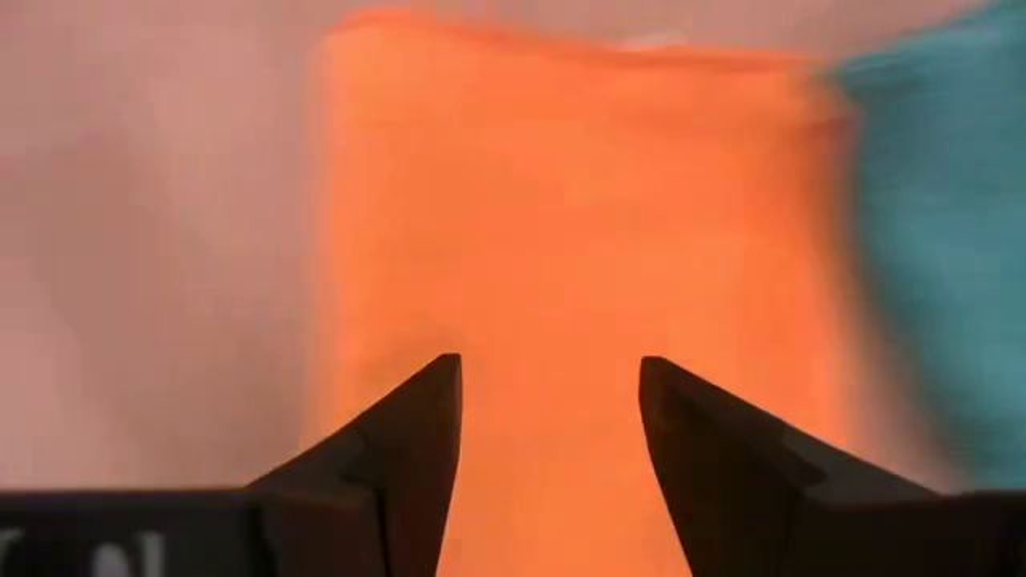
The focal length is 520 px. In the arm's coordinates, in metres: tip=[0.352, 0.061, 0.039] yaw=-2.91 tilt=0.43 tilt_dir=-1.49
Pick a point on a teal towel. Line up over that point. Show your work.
Teal towel: pixel (935, 90)
Where the gripper would land: (536, 361)
Offset right in the image ≈ 0.131 m
Offset up in the image ≈ 0.088 m
Image right, in the arm's axes = (cos(yaw), sin(yaw)) = (cos(-2.91), sin(-2.91)) = (-0.973, -0.230)
Image up, in the arm's axes = (-sin(yaw), cos(yaw)) = (0.230, -0.973)
Move = offset right × image right + offset up × image up = 0.131 × (-0.973, -0.230) + 0.088 × (0.230, -0.973) = (-0.107, -0.116) m
Goal = tip + move = (0.352, 0.061) + (-0.107, -0.116) = (0.245, -0.055) m
Length of the move = √((-0.107)² + (-0.116)²) = 0.158 m
Lined up before moving (within 0.02 m)? 0.158 ≥ 0.02, so no
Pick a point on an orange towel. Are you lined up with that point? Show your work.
Orange towel: pixel (579, 210)
Where the gripper would land: (536, 361)
Offset right in the image ≈ 0.014 m
Offset up in the image ≈ 0.046 m
Image right, in the arm's axes = (cos(yaw), sin(yaw)) = (cos(-2.91), sin(-2.91)) = (-0.973, -0.230)
Image up, in the arm's axes = (-sin(yaw), cos(yaw)) = (0.230, -0.973)
Move = offset right × image right + offset up × image up = 0.014 × (-0.973, -0.230) + 0.046 × (0.230, -0.973) = (-0.003, -0.048) m
Goal = tip + move = (0.352, 0.061) + (-0.003, -0.048) = (0.349, 0.013) m
Length of the move = √((-0.003)² + (-0.048)²) = 0.048 m
Lined up (within 0.02 m)? 0.048 ≥ 0.02, so no
